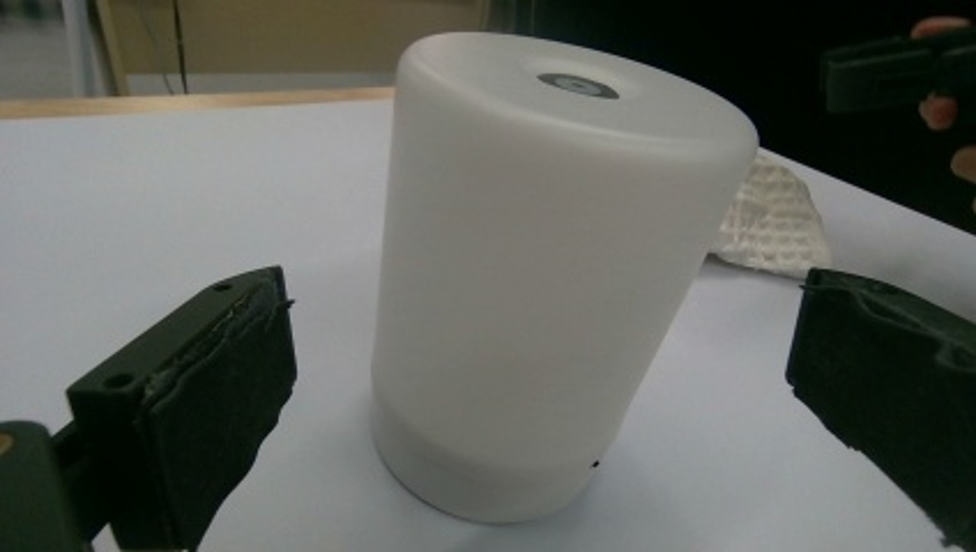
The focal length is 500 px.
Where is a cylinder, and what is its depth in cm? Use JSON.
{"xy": [542, 277], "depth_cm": 10.3}
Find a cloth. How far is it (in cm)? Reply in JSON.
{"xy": [772, 217], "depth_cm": 31.3}
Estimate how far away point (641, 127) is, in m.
0.096
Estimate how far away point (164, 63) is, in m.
1.340
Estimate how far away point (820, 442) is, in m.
0.204
